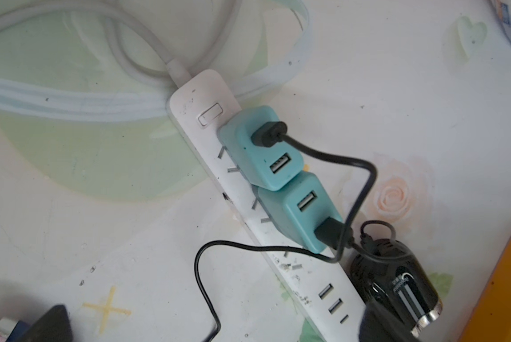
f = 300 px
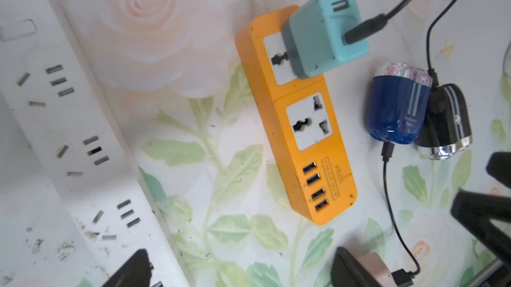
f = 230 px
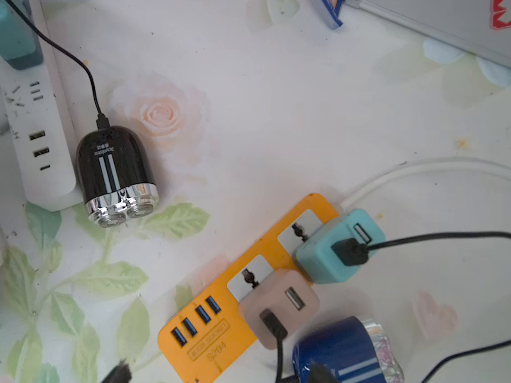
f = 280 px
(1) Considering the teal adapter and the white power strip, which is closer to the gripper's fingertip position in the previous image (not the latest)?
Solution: teal adapter
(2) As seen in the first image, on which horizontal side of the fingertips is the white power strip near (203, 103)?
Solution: left
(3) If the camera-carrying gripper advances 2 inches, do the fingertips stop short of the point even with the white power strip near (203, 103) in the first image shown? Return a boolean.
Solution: True
